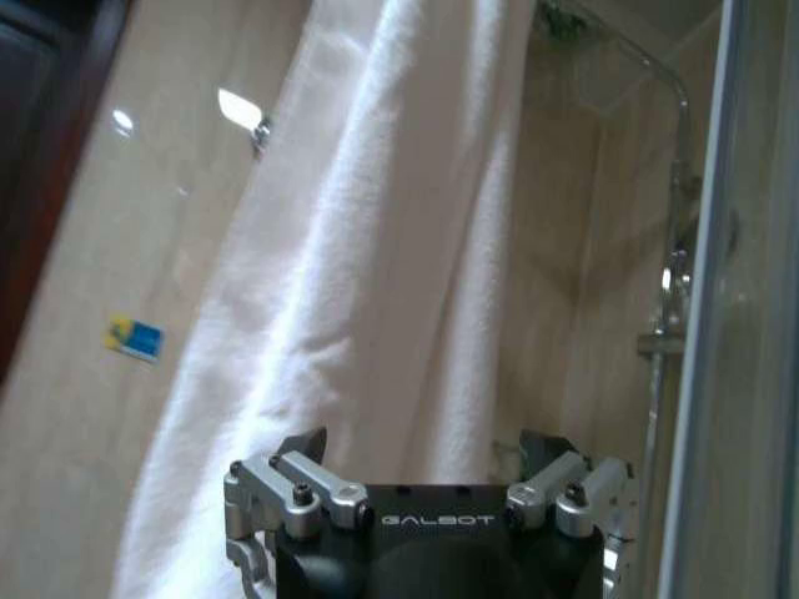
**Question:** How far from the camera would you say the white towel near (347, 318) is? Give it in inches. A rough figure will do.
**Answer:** About 10 in.

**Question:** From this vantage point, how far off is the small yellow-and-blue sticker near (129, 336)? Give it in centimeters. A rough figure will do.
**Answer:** Its depth is about 89 cm.

